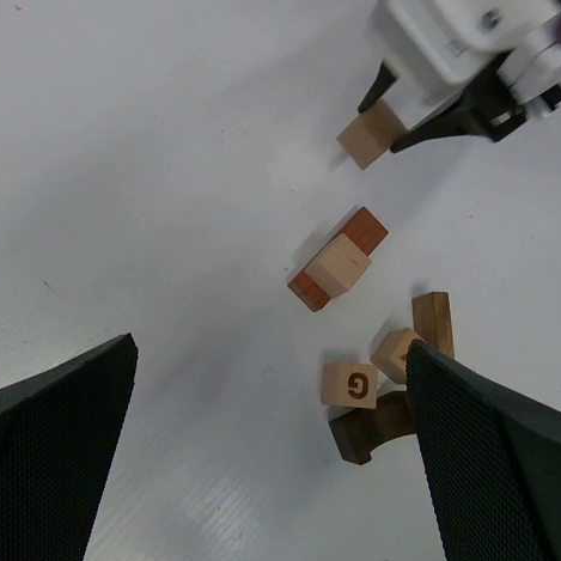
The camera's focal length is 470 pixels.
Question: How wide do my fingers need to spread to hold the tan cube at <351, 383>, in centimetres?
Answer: 3.8 centimetres.

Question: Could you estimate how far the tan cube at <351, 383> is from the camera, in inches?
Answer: 12.6 inches.

